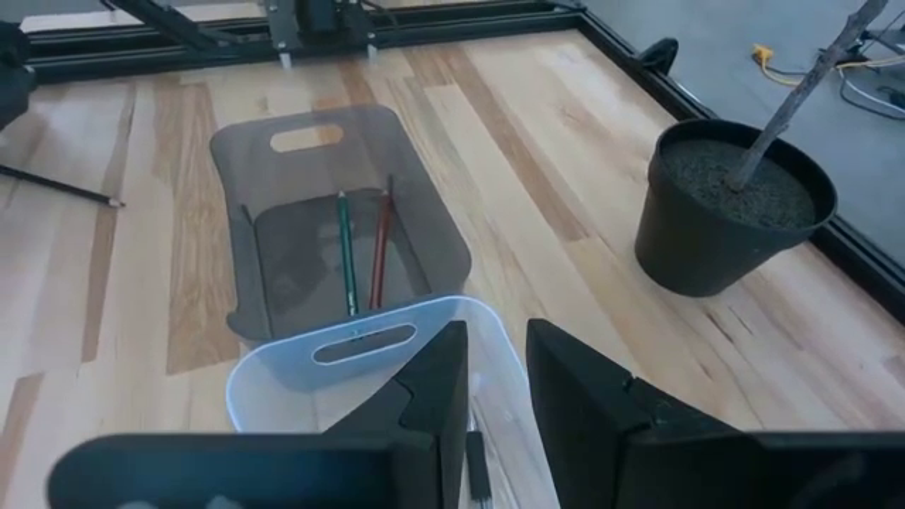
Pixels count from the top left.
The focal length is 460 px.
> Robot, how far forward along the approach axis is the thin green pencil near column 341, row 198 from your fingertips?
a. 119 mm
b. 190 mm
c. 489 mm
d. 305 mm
d
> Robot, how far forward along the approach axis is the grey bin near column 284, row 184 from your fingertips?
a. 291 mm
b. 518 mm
a
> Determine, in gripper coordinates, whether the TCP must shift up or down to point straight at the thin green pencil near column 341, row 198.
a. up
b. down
b
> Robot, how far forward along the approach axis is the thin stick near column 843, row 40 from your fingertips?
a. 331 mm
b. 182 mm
b
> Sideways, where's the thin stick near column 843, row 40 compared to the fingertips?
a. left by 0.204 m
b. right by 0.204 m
b
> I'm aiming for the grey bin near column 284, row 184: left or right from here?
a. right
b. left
b
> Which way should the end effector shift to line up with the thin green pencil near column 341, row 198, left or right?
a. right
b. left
b
